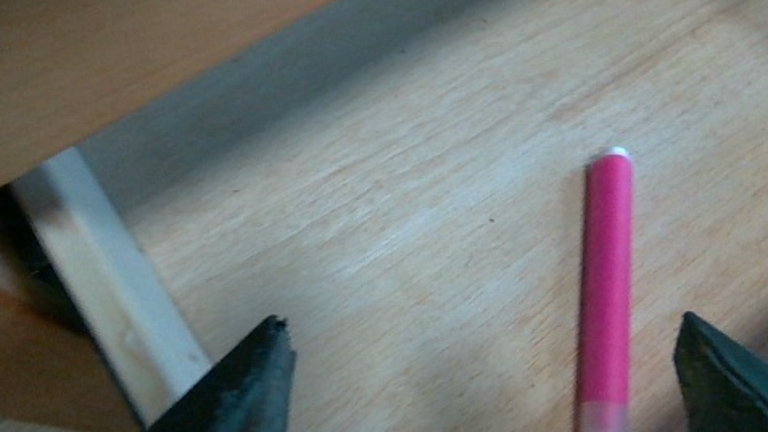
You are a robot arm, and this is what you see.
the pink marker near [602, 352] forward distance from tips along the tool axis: 4 inches
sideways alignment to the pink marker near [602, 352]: Right by 2 inches
